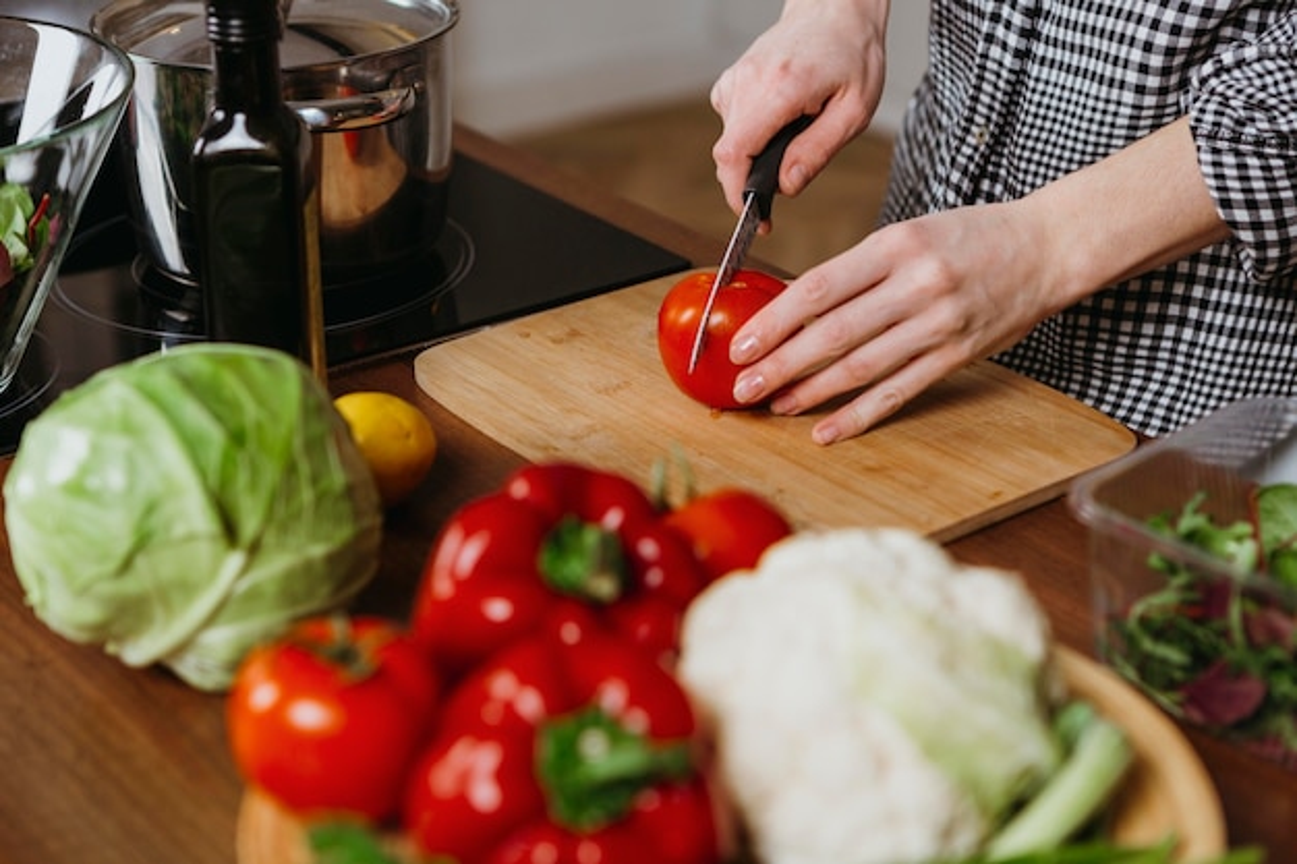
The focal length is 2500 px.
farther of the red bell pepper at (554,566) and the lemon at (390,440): lemon
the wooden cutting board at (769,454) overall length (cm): 33.6
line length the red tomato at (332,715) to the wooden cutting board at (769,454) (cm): 36.0
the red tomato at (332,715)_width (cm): 7.4
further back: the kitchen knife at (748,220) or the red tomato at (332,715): kitchen knife
